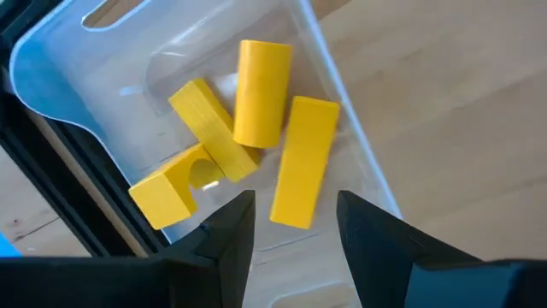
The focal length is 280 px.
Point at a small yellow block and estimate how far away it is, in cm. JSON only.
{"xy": [314, 112], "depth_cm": 17.0}
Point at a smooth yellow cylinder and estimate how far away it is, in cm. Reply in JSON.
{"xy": [265, 56], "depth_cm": 15.4}
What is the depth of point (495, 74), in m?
0.16
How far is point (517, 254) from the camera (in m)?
0.20
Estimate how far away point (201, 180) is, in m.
0.20
